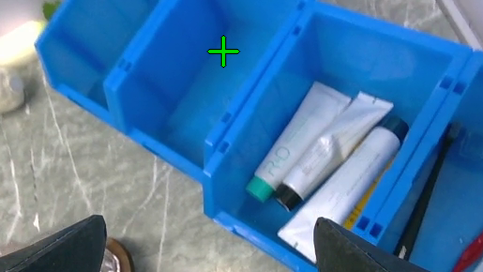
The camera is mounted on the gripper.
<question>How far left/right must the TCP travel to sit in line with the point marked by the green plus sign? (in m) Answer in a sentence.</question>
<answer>To be in line with the point marked by the green plus sign, the fingertips should slide 0.006 meters right.</answer>
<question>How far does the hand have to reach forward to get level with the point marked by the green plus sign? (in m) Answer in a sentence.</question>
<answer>Counting only the direction the gripper points, the point marked by the green plus sign is ahead of the jaw tips by 0.383 meters.</answer>
